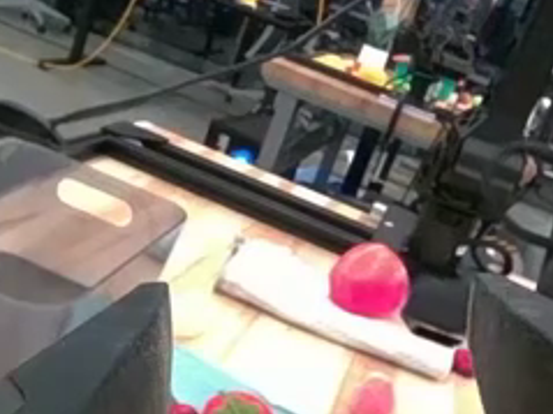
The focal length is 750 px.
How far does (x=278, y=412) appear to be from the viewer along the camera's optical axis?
442mm

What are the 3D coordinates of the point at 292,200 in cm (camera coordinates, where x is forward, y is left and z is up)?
(82.5, -1.6, 0.8)

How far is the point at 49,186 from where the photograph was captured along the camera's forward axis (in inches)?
20.24

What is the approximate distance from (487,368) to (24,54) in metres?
4.84

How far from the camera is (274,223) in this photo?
2.574 ft

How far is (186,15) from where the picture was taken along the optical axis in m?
4.42

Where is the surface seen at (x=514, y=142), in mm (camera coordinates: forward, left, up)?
(672, -210, 58)

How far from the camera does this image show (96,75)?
4636 millimetres

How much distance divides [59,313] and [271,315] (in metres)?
0.27

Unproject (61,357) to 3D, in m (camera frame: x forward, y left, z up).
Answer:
(0.079, 0.023, -0.016)

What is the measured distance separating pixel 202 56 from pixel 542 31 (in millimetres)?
3933

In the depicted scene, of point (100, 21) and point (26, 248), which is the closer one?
point (26, 248)

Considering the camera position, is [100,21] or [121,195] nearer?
[121,195]

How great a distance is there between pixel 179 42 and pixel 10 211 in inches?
161.17

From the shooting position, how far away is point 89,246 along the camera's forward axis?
0.52 metres

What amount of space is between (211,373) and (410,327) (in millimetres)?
224

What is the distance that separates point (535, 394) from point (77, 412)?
52mm

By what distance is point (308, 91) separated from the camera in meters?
2.04

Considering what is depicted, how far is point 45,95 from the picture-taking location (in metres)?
4.00

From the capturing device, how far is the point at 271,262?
0.63 metres
